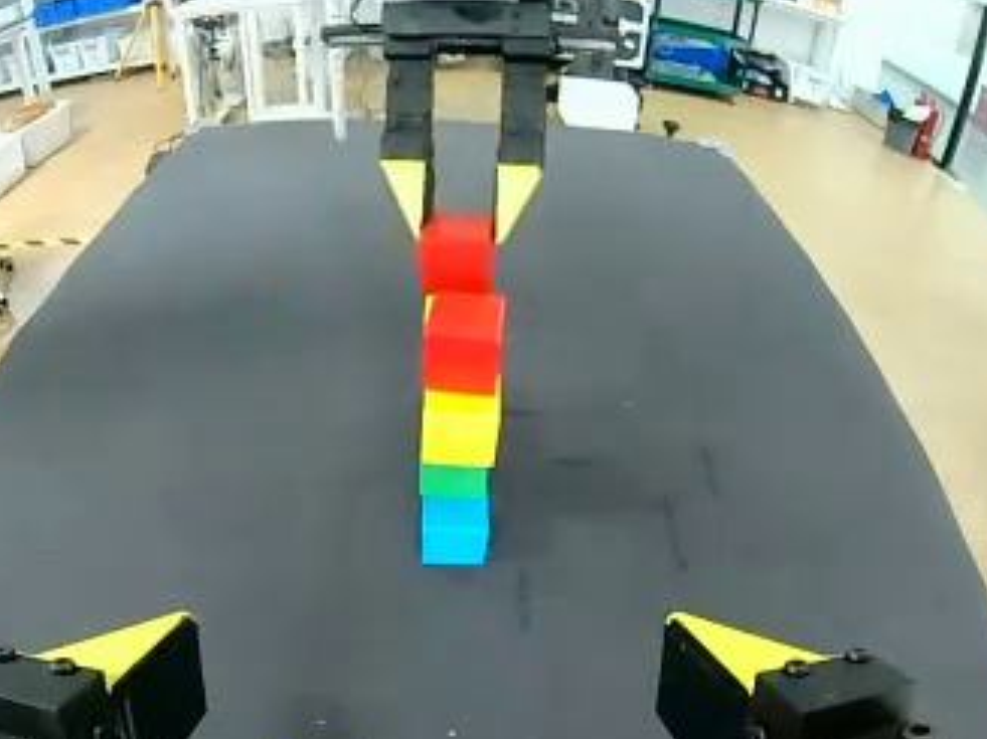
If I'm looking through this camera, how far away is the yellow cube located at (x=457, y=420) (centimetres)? I'd estimate 25.8 cm.
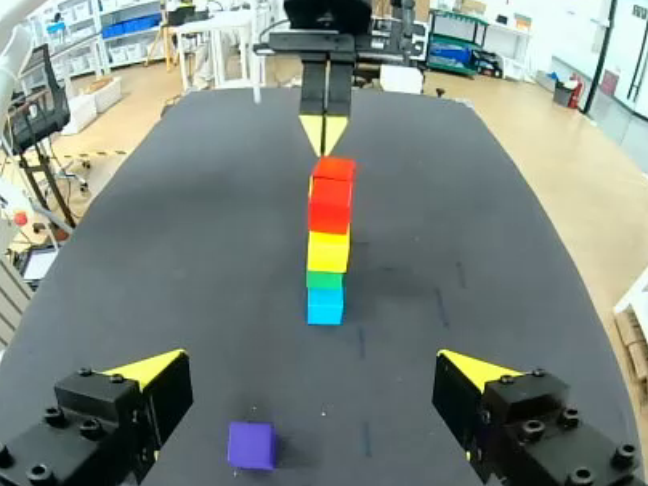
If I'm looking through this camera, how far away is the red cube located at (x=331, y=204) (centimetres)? I'd estimate 24.3 cm.
